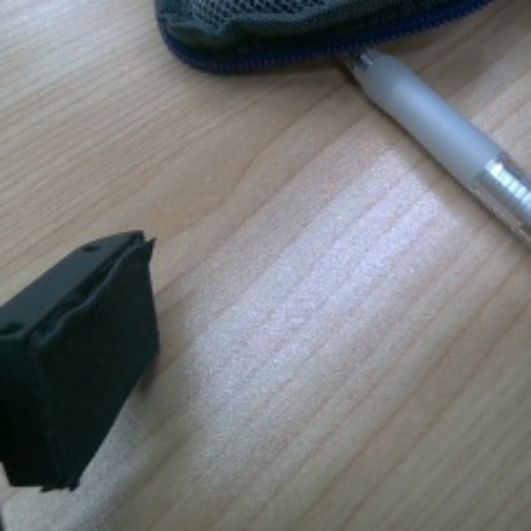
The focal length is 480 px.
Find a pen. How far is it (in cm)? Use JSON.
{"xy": [461, 155], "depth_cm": 10.9}
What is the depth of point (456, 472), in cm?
9.0
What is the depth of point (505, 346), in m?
0.100
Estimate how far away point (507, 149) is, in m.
0.121
